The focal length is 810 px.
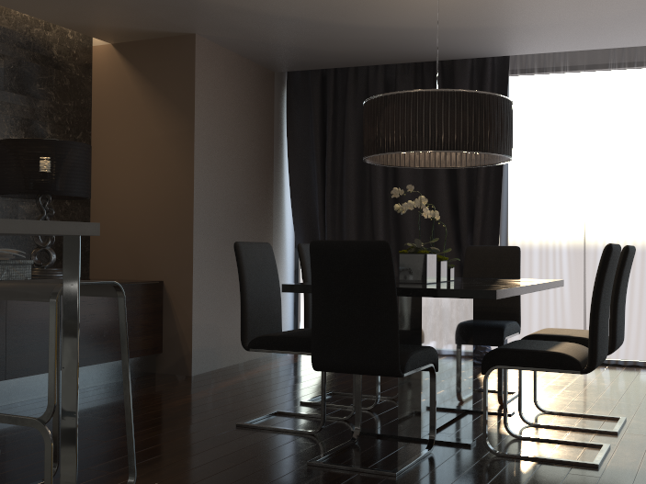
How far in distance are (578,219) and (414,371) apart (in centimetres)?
368

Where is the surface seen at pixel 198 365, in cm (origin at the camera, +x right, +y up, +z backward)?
(-92, -91, -600)

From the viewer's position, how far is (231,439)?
12.9 ft

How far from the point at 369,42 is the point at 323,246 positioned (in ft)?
10.3

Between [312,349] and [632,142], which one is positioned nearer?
[312,349]

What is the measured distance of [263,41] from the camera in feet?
20.2

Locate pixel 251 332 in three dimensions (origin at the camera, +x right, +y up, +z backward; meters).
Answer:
(-0.38, -0.47, -4.27)

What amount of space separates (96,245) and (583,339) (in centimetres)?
384

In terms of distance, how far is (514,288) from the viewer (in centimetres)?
367

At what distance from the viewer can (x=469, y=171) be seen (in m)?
6.83

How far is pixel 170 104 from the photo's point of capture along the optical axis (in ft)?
19.8

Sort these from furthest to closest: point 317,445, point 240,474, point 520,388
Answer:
point 520,388 → point 317,445 → point 240,474

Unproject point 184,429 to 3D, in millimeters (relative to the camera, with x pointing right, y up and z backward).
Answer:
(-708, -958, -4165)

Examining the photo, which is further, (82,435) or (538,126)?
(538,126)

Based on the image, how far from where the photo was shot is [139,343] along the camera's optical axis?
5.81 meters

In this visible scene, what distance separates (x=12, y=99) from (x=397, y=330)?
3.67 metres

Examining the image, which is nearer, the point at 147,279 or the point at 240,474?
the point at 240,474

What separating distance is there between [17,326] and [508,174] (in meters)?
4.10

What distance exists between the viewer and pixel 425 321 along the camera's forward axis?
13.0 feet

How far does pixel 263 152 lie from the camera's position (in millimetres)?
6990

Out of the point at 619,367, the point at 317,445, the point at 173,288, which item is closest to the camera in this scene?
the point at 317,445

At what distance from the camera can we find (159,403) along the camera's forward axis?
16.0ft

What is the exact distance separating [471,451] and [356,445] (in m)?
0.54
